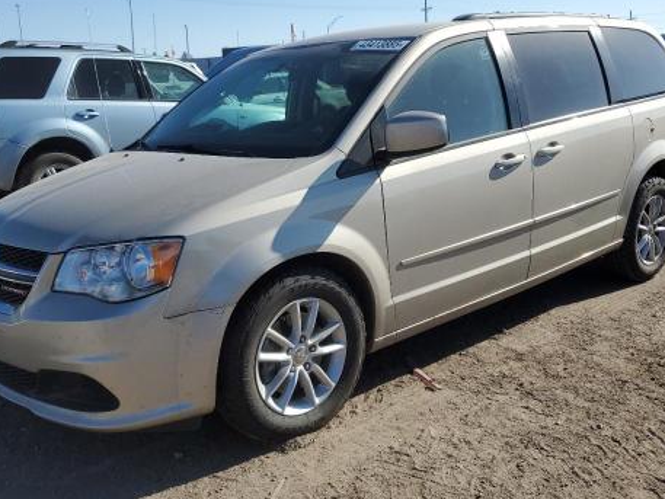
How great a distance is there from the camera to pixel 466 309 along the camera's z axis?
413 cm

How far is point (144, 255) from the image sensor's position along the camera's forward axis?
2942mm

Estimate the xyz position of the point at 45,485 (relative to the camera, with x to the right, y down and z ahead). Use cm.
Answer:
(-119, 98, 316)

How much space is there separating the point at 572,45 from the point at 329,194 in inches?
94.6

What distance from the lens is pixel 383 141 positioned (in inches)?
141

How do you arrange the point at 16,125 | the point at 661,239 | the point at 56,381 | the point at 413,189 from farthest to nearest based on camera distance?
1. the point at 16,125
2. the point at 661,239
3. the point at 413,189
4. the point at 56,381

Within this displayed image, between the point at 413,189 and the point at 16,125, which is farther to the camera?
the point at 16,125

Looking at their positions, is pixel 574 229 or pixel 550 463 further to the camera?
pixel 574 229

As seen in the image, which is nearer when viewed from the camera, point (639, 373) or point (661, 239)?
point (639, 373)

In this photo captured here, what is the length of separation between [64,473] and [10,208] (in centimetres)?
125

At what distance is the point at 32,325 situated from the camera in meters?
2.99

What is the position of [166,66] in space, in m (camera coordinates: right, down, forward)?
(-2.02, -2.24, 9.10)

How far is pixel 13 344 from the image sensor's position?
308 cm

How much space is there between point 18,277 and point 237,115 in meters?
1.63

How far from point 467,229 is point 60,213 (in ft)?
6.57

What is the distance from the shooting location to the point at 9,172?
7.59m

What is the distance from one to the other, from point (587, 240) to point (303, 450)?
2.45 m

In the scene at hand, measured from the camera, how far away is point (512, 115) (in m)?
4.25

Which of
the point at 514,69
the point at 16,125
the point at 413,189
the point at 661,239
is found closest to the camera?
the point at 413,189

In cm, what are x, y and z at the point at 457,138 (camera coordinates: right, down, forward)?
(66, -58, 395)

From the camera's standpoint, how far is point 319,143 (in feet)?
11.7

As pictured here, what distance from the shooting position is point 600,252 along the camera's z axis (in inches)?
198

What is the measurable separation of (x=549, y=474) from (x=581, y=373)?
1090 mm
